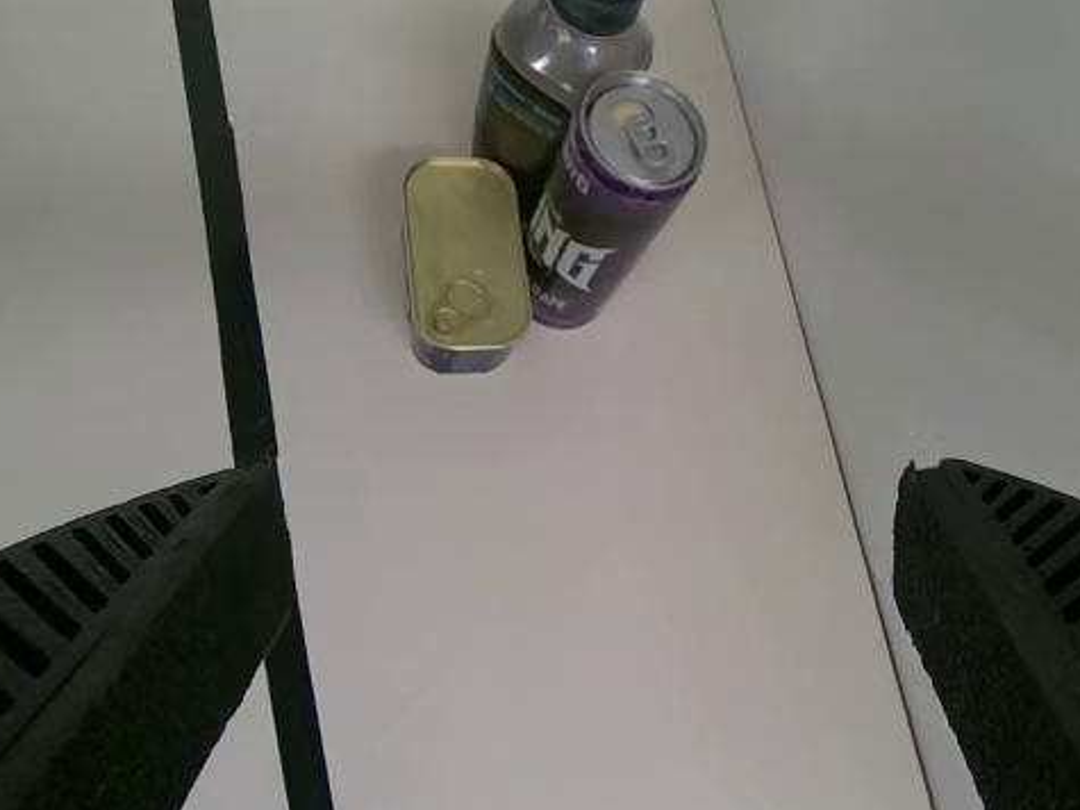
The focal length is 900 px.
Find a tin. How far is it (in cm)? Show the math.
Position in the image: (469, 262)
Opposite edges: (406, 269), (524, 260)
Size in the image = √((524 - 406)² + (269 - 260)²) = 118 px
Physical size ≈ 5.7 cm
Depth = focal length · physical size / size in the image = 900 · 5.7 / 118 = 43.5 cm
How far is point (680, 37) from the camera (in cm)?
57.3
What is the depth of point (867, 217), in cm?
48.2
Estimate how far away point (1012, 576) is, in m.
0.087
